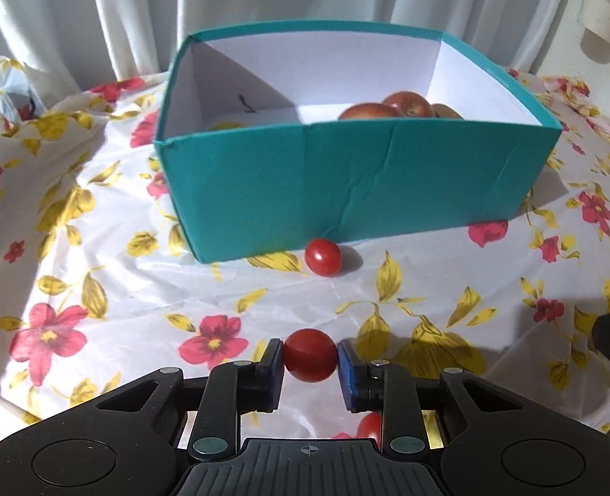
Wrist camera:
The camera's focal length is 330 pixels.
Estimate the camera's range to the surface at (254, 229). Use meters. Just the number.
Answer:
0.219
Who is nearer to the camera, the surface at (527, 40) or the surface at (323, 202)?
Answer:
surface at (323, 202)
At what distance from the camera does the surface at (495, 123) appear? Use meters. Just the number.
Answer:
0.177
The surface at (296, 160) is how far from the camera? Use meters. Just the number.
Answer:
0.177
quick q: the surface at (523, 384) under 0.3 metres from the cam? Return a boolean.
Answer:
true
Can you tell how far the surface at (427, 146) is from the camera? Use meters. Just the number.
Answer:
0.185
